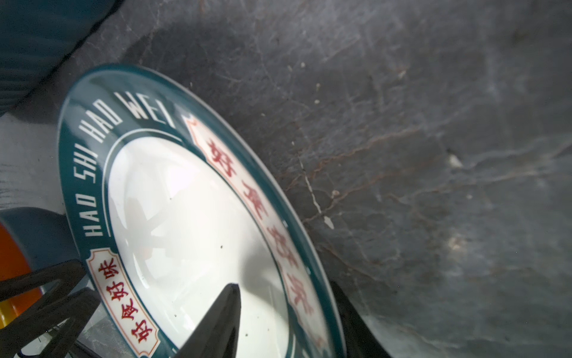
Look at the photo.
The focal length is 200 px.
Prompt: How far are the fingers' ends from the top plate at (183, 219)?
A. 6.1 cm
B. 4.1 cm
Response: A.

